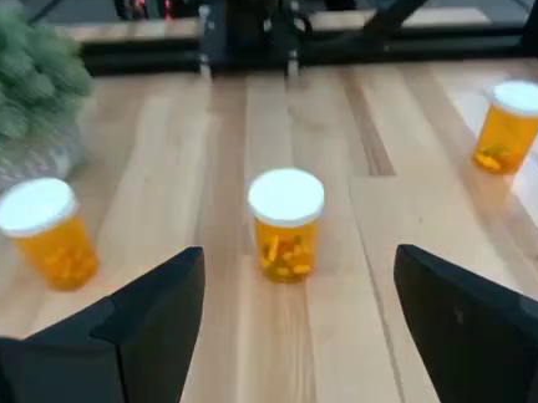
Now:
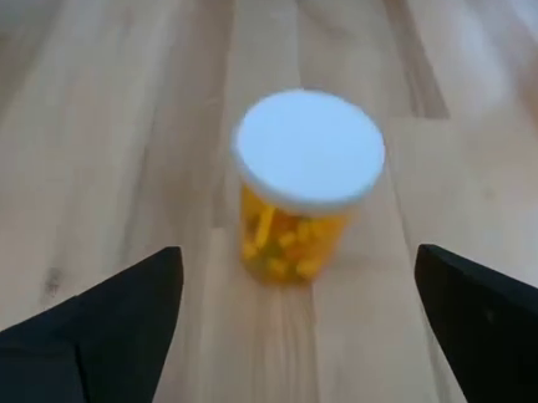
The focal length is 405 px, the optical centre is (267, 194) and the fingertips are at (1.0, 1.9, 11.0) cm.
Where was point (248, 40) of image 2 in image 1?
[256, 140]
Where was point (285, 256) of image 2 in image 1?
[287, 265]
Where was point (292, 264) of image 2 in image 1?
[291, 269]
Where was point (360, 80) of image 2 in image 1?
[333, 157]
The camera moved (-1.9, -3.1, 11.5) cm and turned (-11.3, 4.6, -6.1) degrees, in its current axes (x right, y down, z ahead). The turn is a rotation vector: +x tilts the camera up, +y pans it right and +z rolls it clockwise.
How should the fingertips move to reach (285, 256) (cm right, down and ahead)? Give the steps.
Match in image 1: (287, 265)
Lens distortion: small
Corrected for the turn = (287, 265) rotated by (11.3, -4.6, 6.1) degrees = (251, 184)
Parallax in y = 184 − 256 = -72 px
Pixels from centre = 184 − 194 = -10 px
Depth = (focal length × move down − pixels from centre × move ahead) ÷ parallax = (405 × (-3.1) − (-10) × 11.5) ÷ (-72) = (-1255.5 − (-115)) ÷ (-72) = -1140.5 ÷ (-72) = 15.8 cm
Right of the camera = (x − centre x) × depth ÷ focal length = (285 − 267) × 15.8 ÷ 405 = 0.7 cm
Down from the camera = (y − centre y) × depth ÷ focal length = (256 − 194) × 15.8 ÷ 405 = 2.4 cm
From the fingertips = (right, down, depth) − fingertips = (0.7, 2.4, 15.8) − (1.0, 1.9, 11.0) = (-0.3, 0.5, 4.8) cm
Between the fingers? no
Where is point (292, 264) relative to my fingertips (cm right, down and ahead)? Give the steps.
Match in image 1: (291, 269)
Lens distortion: small
Corrected for the turn = (291, 269) rotated by (11.3, -4.6, 6.1) degrees = (255, 189)
Parallax in y = 189 − 264 = -75 px
Pixels from centre = 189 − 194 = -5 px
Depth = (focal length × move down − pixels from centre × move ahead) ÷ parallax = (405 × (-3.1) − (-5) × 11.5) ÷ (-75) = (-1255.5 − (-57.5)) ÷ (-75) = -1198 ÷ (-75) = 16.0 cm
Right of the camera = (x − centre x) × depth ÷ focal length = (292 − 267) × 16.0 ÷ 405 = 1.0 cm
Down from the camera = (y − centre y) × depth ÷ focal length = (264 − 194) × 16.0 ÷ 405 = 2.8 cm
From the fingertips = (right, down, depth) − fingertips = (1.0, 2.8, 16.0) − (1.0, 1.9, 11.0) = (0.0, 0.9, 5.0) cm
Between the fingers? no
